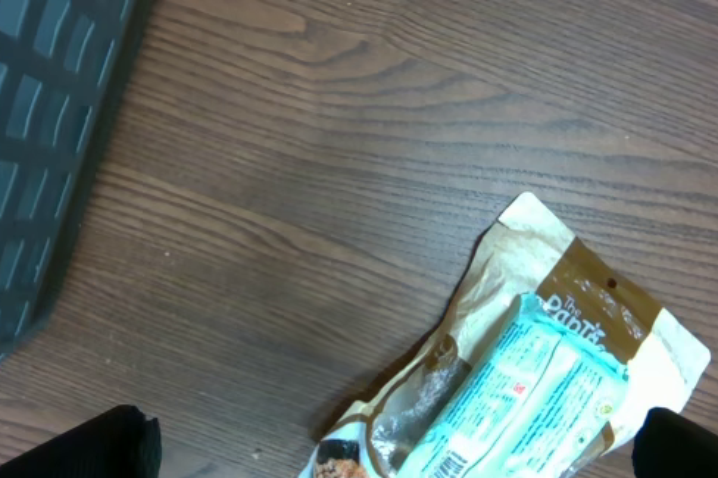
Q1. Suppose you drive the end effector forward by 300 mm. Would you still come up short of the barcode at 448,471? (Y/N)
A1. N.

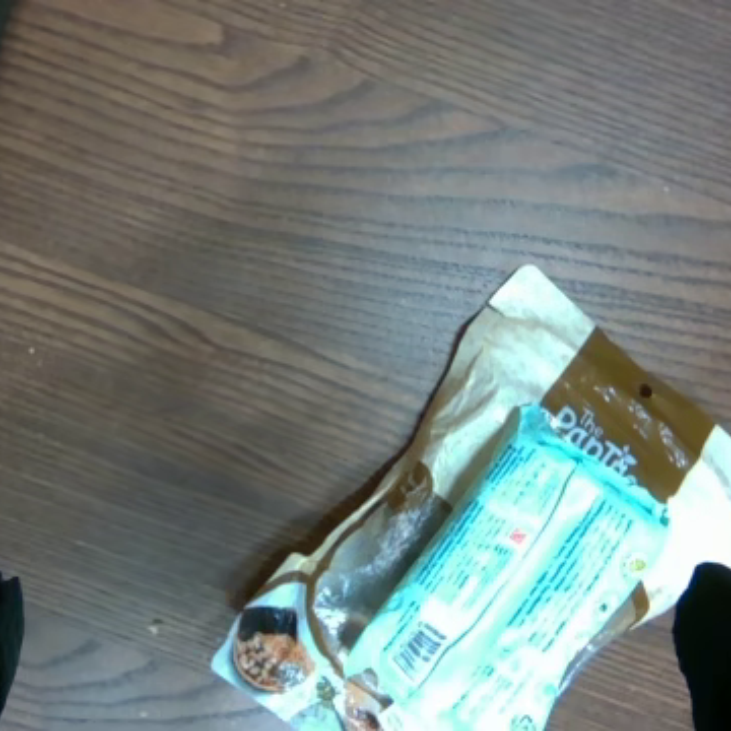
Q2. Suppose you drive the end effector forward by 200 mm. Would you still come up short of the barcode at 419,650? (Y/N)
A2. N.

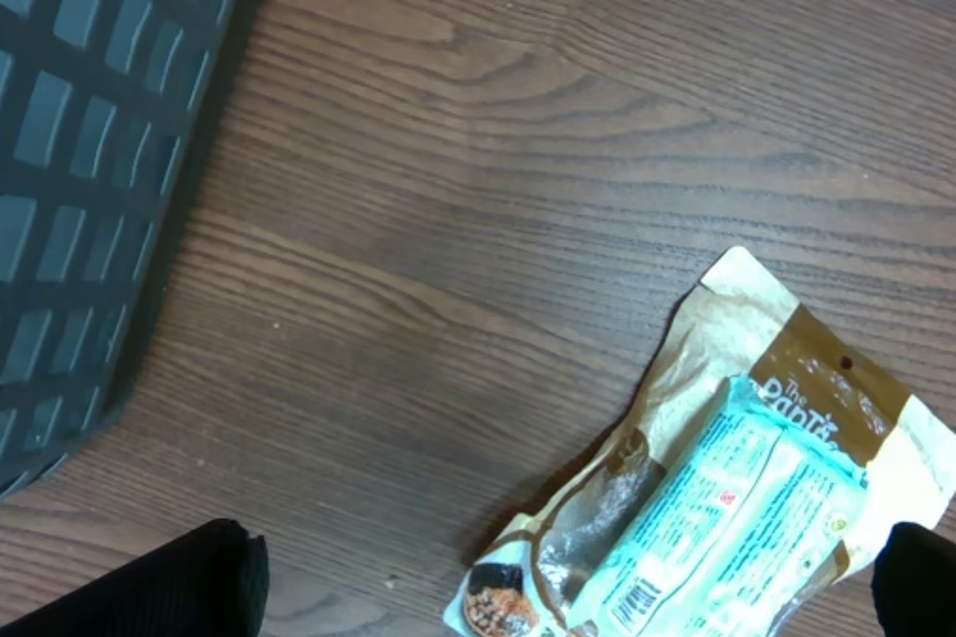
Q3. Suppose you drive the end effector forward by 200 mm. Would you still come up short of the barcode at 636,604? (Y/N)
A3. N.

